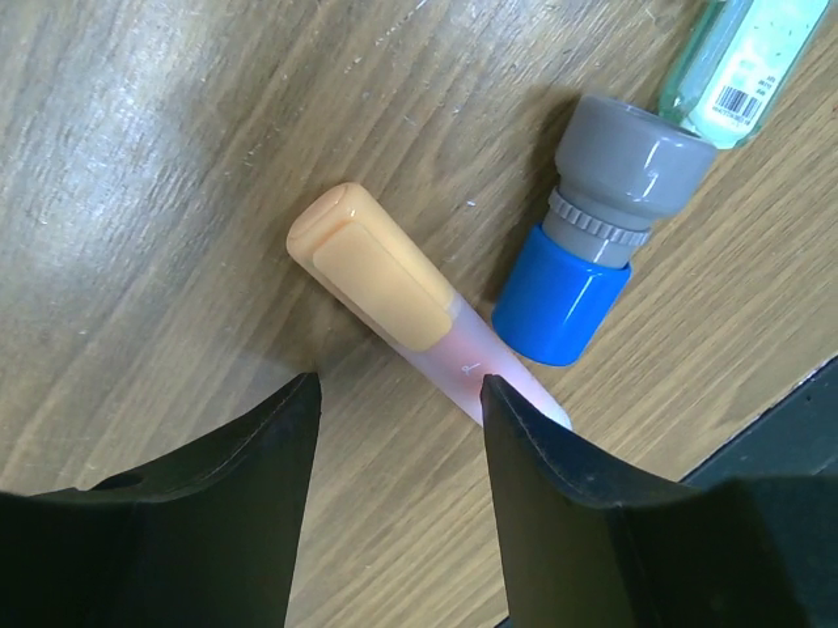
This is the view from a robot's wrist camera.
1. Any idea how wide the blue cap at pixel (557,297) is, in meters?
0.026
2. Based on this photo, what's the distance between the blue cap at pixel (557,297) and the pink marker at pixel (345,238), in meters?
0.054
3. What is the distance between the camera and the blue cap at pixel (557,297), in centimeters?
12.9
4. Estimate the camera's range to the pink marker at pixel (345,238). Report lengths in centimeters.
12.0
